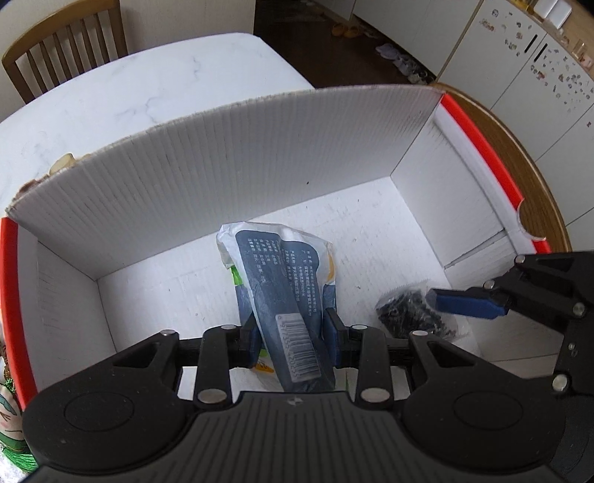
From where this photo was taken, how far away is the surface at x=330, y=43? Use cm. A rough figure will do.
Around 170 cm.

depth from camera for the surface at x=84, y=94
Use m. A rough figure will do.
The surface at x=84, y=94 sits about 0.25 m away.

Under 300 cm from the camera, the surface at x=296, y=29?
Yes.

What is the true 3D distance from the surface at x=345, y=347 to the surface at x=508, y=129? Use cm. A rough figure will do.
Best guess: 41 cm.

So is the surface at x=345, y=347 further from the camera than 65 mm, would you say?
Yes.

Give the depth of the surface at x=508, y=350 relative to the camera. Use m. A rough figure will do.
Maybe 0.16 m.

